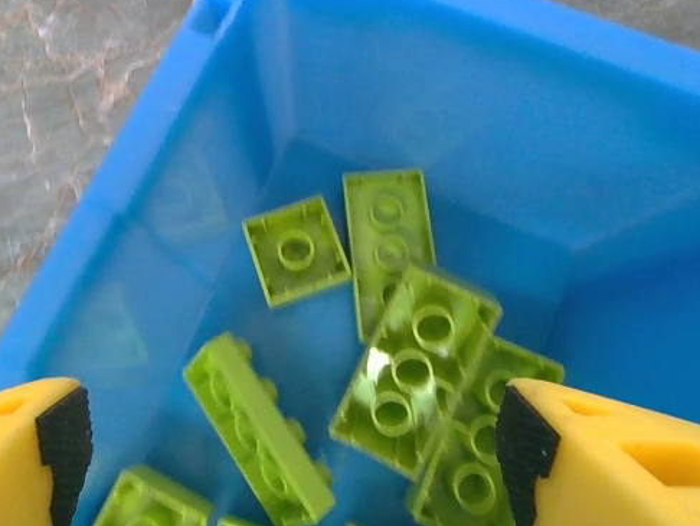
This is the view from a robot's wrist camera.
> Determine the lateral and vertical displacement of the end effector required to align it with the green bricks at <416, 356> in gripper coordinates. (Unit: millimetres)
It's 41 mm right and 60 mm down.
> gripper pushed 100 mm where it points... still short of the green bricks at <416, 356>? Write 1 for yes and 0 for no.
0
